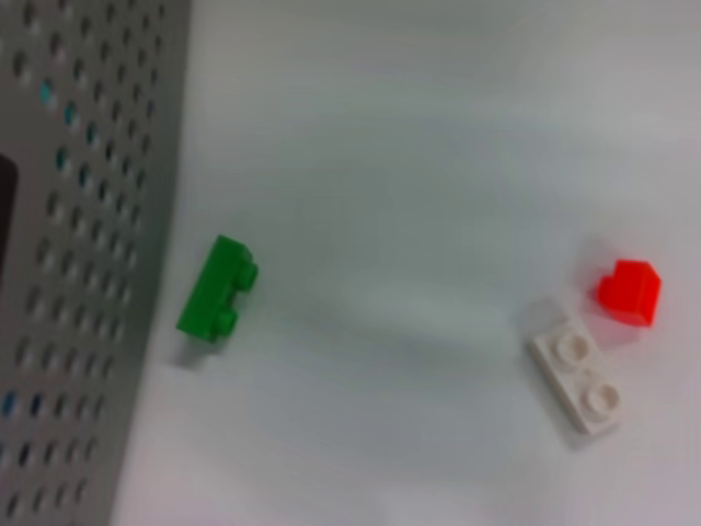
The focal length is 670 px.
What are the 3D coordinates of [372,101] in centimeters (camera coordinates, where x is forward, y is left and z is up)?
(22.9, -1.0, 5.7)

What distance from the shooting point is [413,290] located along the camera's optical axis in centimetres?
21.5

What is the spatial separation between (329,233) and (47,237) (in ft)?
0.32

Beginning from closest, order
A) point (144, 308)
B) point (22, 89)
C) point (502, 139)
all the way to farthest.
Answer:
point (22, 89), point (144, 308), point (502, 139)

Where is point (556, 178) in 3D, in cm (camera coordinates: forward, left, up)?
(22.0, -7.0, 2.9)

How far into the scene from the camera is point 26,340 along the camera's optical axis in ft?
0.45

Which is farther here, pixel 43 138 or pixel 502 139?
pixel 502 139

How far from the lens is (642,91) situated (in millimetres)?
225

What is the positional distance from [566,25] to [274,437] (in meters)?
0.17

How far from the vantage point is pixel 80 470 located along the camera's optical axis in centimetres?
16.8

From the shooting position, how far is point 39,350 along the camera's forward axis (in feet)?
0.46

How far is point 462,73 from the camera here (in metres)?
0.23

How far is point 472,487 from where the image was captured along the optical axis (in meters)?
0.20

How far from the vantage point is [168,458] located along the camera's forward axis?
209 mm

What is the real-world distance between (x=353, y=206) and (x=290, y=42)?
0.211 feet

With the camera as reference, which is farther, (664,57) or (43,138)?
(664,57)

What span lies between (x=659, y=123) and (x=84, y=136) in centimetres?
17.8
